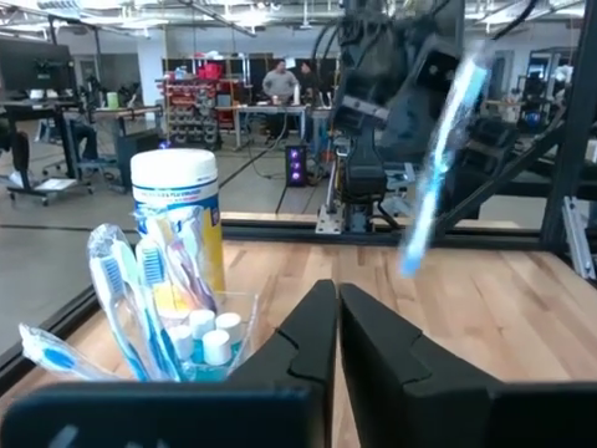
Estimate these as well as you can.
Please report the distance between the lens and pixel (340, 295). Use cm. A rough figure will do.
10
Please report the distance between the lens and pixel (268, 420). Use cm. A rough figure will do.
4
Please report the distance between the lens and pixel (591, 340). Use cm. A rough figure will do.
48
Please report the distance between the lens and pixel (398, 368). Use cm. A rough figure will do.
6
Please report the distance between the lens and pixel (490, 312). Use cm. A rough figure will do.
54
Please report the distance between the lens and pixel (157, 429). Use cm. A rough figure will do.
4
